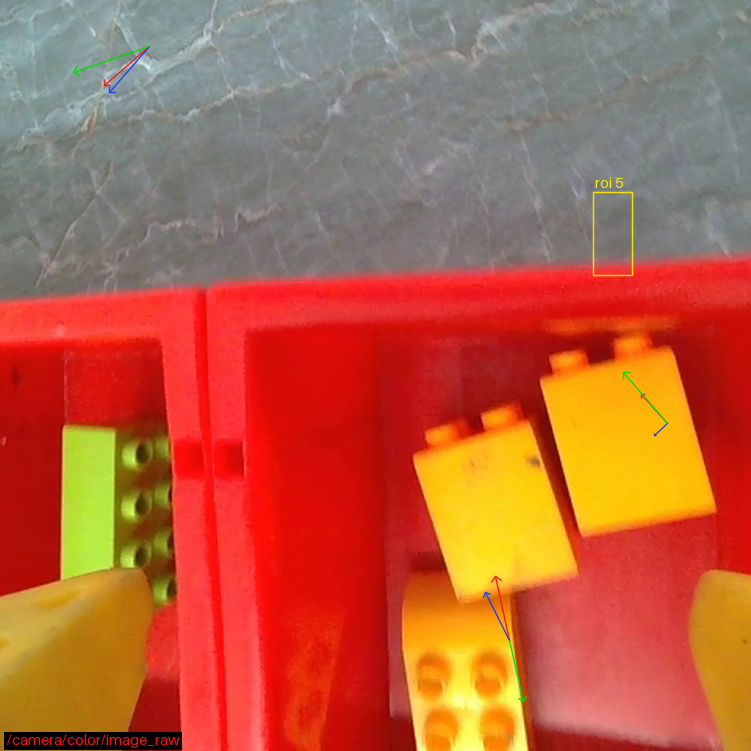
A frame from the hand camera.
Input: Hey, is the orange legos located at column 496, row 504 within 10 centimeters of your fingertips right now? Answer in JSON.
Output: {"result": true}
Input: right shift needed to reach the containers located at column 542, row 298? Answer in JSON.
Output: {"result": true}
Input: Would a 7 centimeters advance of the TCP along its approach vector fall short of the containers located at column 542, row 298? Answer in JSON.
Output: {"result": false}
